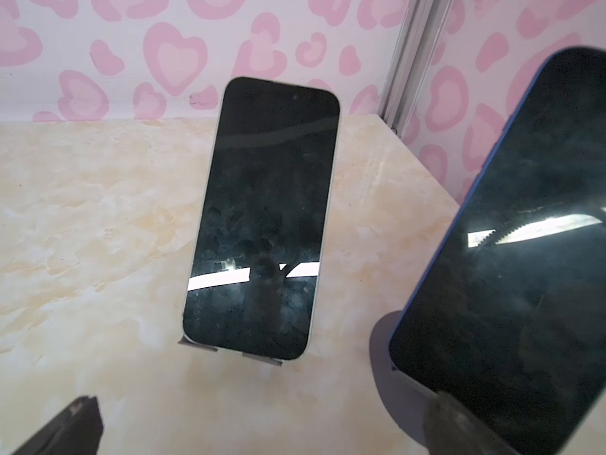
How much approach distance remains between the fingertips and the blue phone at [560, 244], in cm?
5.0
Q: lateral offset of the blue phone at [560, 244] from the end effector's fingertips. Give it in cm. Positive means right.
11.9
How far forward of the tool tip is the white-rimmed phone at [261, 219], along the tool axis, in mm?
107
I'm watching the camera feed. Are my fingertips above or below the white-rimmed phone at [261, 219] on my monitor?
below
